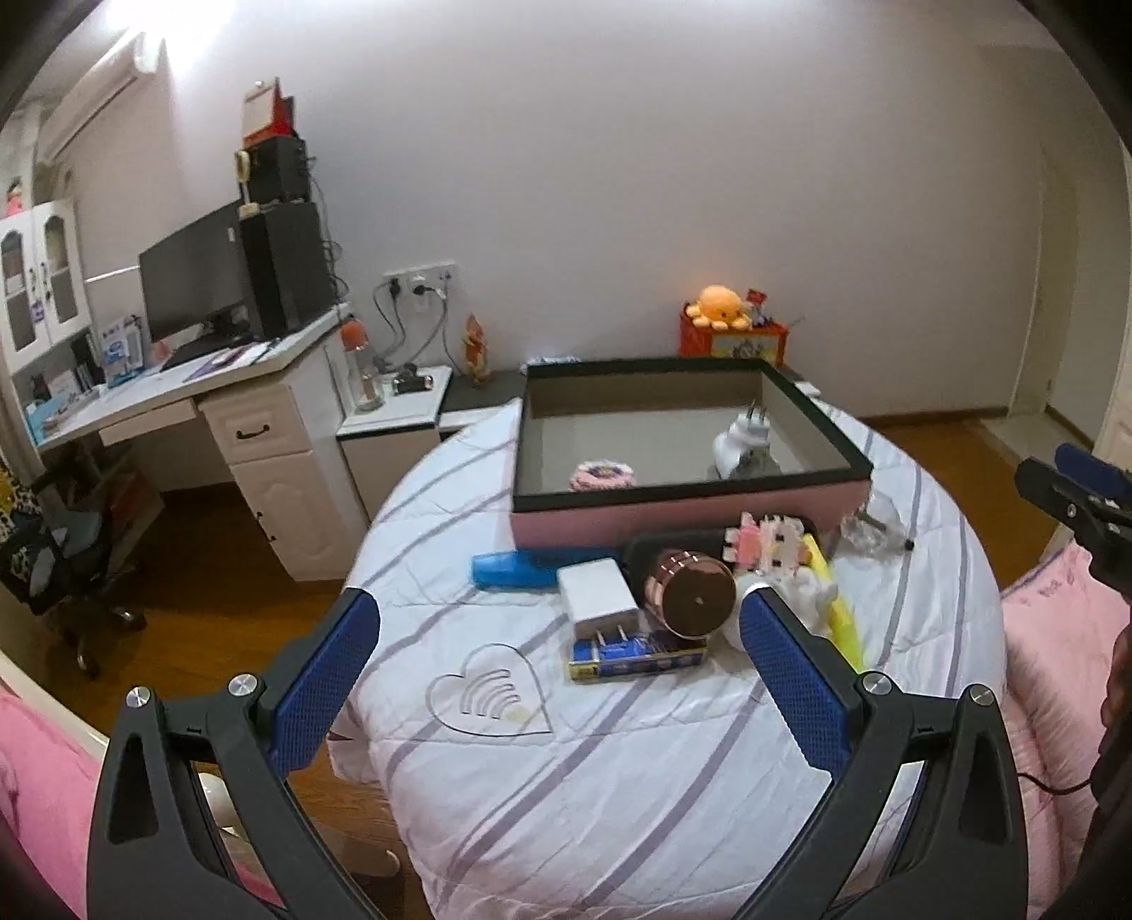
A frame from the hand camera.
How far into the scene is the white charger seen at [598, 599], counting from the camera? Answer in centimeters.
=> About 24.5 centimeters.
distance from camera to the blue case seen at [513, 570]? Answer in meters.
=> About 0.283 meters from the camera.
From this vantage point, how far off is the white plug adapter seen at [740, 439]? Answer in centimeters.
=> I'd estimate 32.9 centimeters.
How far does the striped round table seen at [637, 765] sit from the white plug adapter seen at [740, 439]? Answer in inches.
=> Just about 9.9 inches.
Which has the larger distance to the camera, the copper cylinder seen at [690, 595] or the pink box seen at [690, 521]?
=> The pink box, by depth.
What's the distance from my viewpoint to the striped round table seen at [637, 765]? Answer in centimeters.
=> 17.5 centimeters or so.
